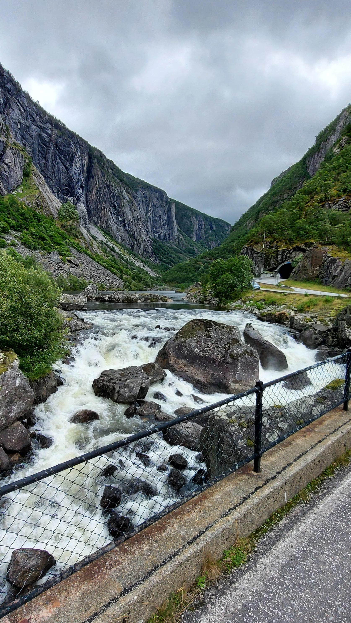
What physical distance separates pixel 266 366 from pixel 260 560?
34.2 feet

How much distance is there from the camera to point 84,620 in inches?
74.8

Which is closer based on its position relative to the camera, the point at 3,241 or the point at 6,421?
the point at 6,421

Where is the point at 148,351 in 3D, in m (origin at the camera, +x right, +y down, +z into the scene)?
(-1.27, 2.00, 13.59)

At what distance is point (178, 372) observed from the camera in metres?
10.8

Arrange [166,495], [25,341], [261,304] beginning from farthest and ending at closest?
[261,304]
[25,341]
[166,495]

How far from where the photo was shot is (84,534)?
4.49m

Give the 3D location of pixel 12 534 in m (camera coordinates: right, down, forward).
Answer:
(-2.82, 3.90, 4.61)

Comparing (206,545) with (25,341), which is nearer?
(206,545)

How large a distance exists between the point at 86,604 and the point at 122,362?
1075 cm

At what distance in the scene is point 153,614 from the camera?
2149 mm

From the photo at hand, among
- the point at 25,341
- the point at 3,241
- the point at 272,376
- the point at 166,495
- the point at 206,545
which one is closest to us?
the point at 206,545

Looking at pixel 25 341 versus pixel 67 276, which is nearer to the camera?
pixel 25 341

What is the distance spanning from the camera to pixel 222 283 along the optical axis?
40.5 meters

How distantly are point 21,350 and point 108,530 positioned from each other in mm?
6177

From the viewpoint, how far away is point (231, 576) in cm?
250

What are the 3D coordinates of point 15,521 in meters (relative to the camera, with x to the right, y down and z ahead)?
(-2.87, 3.80, 4.80)

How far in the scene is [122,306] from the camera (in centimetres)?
3685

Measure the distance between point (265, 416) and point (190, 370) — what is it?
415 centimetres

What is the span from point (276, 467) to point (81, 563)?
99.8 inches

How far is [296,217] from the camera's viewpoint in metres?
56.8

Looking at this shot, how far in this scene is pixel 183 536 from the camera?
8.60ft

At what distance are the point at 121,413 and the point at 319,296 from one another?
72.9ft
